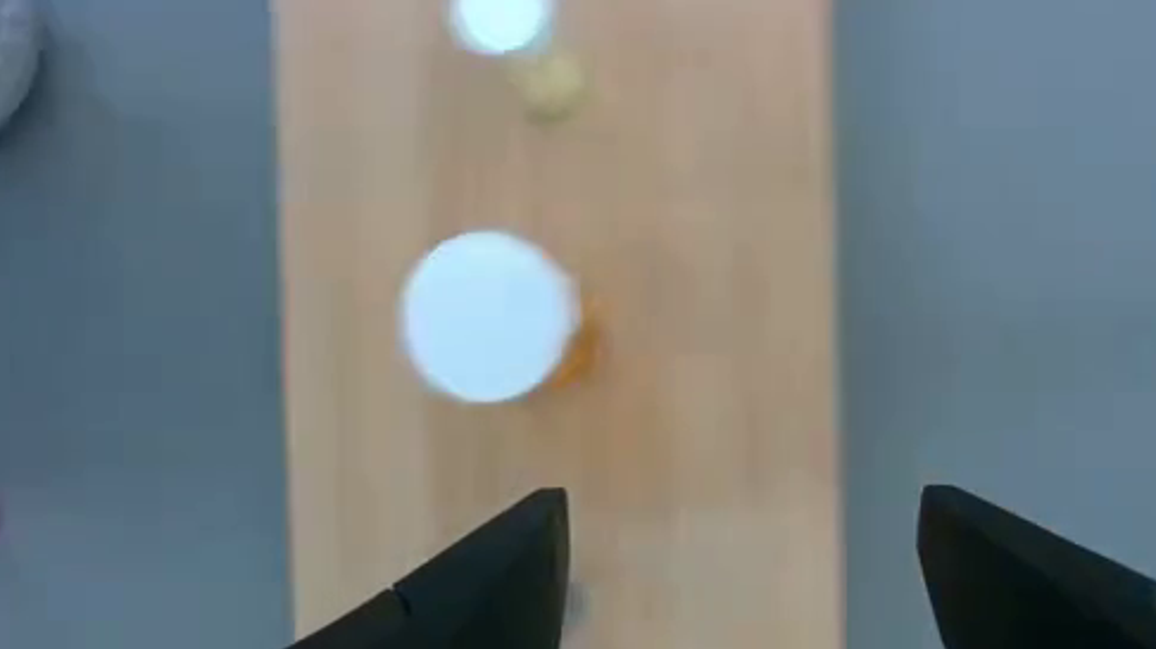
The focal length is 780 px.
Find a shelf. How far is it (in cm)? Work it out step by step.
Pixel: (695, 452)
Endpoints: (285, 406), (834, 394)
Size in pixels = √((834 − 285)² + (406 − 394)²) = 549 px
Actual size ≈ 19.2 cm
Depth = focal length × actual size ÷ size in pixels = 780 × 19.2 ÷ 549 = 27.3 cm
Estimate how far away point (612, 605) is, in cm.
27.0
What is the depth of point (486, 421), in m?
0.270
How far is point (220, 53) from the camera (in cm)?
31.8
